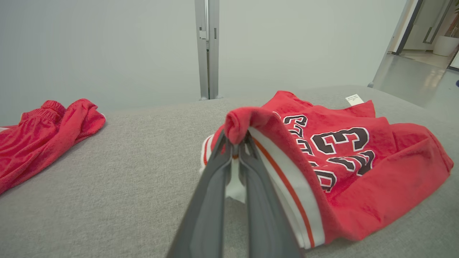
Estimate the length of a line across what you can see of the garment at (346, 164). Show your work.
Real size ≈ 23.9 cm
Edges: (292, 94), (391, 222)
Apparent size = √((391 − 292)² + (222 − 94)²) = 162 px
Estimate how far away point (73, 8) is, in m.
0.465
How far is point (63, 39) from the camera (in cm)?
49.3
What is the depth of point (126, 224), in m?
0.169
